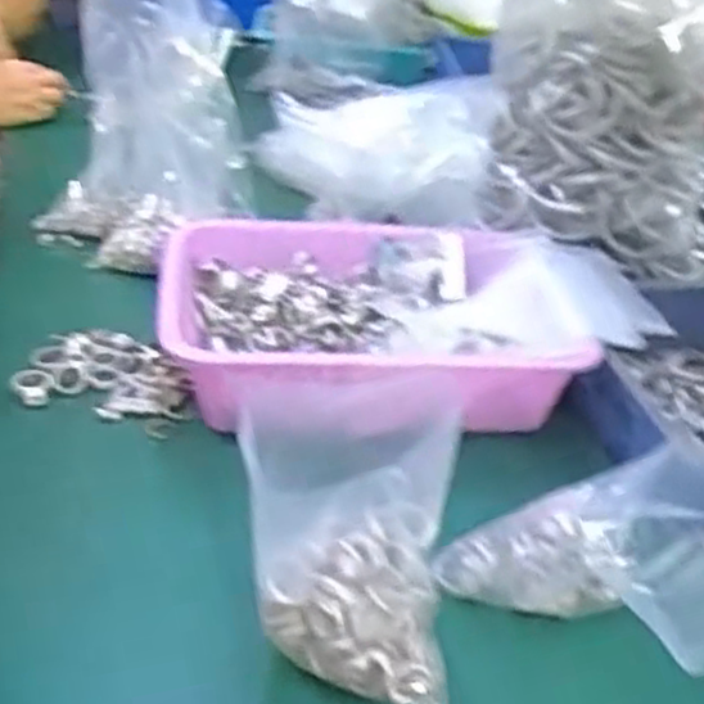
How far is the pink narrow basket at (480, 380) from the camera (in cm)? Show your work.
Opposite edges: (158, 341), (598, 344)
Real span: about 33.5 cm
Span in pixels = sqrt((598 - 158)^2 + (344 - 341)^2) = 440 px
Focal length: about 980 px
Depth = focal length * real span / span in pixels = 980 * 33.5 / 440 = 74.6 cm
